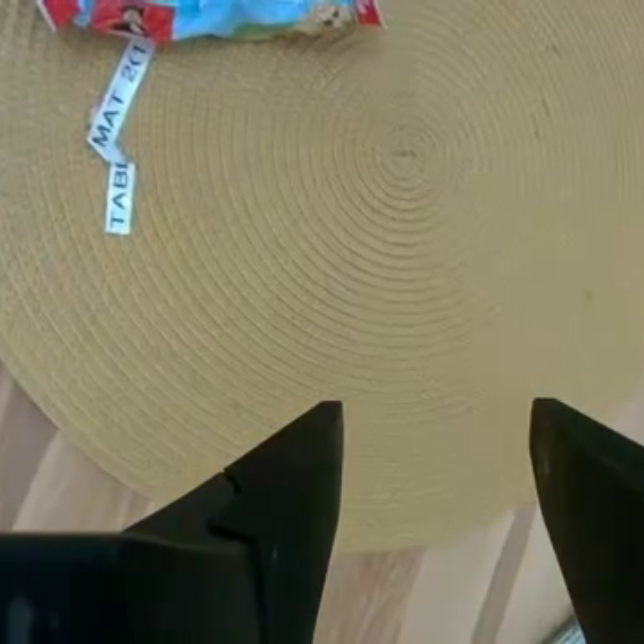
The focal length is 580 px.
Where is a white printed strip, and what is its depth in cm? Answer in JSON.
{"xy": [108, 117], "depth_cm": 22.4}
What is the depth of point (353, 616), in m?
0.269
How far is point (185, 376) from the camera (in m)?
0.237
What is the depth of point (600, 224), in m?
0.324
